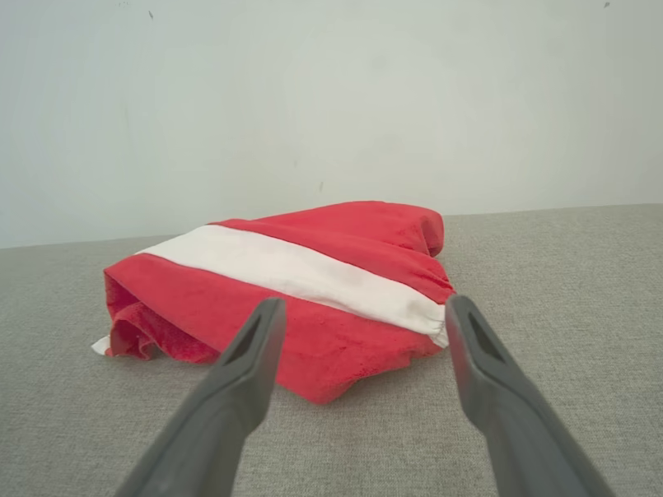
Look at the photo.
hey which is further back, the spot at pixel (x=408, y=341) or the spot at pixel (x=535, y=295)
The spot at pixel (x=535, y=295)
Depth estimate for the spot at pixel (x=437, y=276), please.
About 22.5 centimeters
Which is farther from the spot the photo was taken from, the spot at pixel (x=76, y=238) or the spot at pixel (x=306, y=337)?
The spot at pixel (x=76, y=238)
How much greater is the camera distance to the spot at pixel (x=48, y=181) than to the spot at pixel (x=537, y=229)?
About 36.7 centimeters
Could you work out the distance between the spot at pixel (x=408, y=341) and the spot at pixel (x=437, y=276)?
About 4.5 centimeters
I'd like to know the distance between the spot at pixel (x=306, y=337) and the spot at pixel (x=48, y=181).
About 73.9 centimeters
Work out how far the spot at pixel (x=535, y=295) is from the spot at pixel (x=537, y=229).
About 13.7 centimeters
